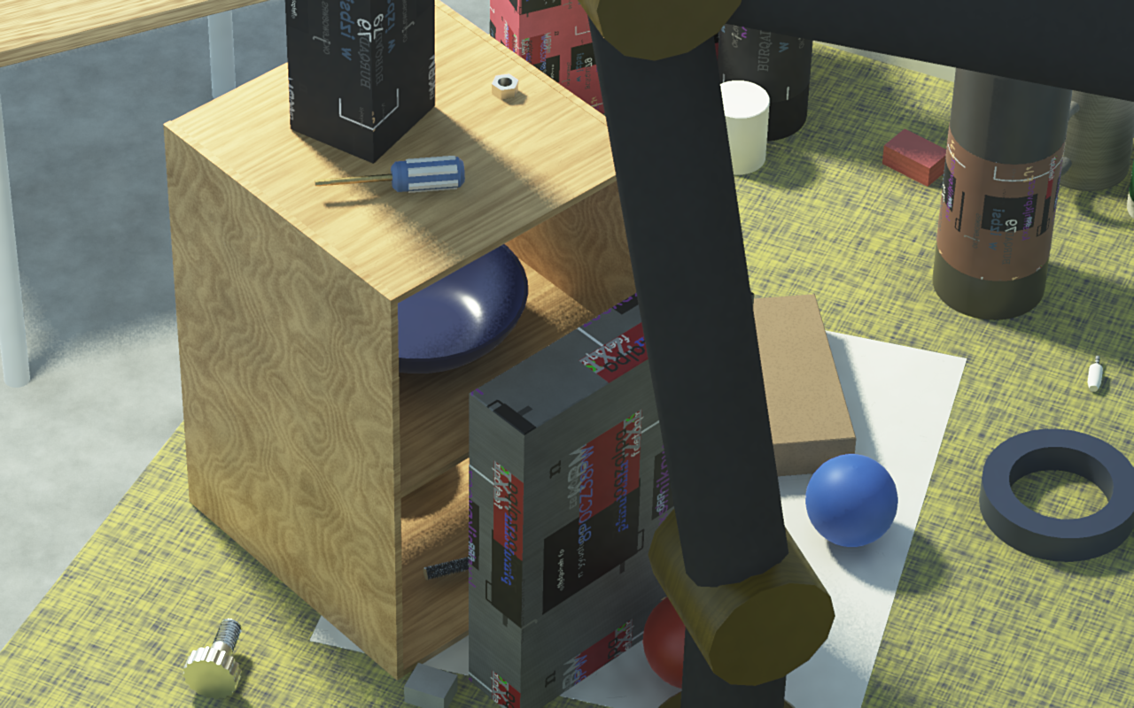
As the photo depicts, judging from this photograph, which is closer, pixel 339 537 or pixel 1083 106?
pixel 339 537

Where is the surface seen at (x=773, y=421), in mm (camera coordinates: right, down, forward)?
(152, 50, 2730)

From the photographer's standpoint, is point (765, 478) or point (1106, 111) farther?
point (1106, 111)

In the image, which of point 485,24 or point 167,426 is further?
point 485,24

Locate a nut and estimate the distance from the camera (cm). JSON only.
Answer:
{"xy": [505, 87], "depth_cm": 249.3}

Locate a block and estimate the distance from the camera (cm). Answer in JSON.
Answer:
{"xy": [431, 688], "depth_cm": 255.1}

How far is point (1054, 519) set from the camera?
8.774ft

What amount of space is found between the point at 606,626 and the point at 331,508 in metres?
0.207

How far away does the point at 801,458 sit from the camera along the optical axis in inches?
107.31

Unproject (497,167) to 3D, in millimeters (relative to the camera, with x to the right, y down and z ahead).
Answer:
(-46, -123, 2443)

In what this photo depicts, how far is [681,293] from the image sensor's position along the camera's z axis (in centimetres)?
215.6

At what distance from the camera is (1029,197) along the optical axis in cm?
279.2

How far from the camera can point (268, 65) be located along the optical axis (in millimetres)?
4434

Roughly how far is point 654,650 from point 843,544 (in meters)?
0.192

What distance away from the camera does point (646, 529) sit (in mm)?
2535

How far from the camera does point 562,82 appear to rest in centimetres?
301.1

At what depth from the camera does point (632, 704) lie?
2.565 m

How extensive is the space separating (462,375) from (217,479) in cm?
21.9

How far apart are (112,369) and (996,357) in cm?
144.6
